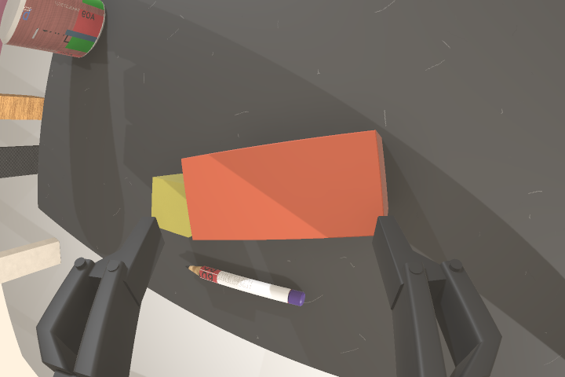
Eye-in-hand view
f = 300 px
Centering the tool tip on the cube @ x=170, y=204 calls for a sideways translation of 2.9 inches left.
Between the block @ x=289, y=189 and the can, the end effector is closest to the block.
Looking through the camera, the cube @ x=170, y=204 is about 7.9 inches away.
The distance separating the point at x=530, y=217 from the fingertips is 6.8 inches.
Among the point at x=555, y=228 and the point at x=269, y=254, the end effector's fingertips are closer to the point at x=269, y=254.
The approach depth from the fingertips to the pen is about 2.0 inches.
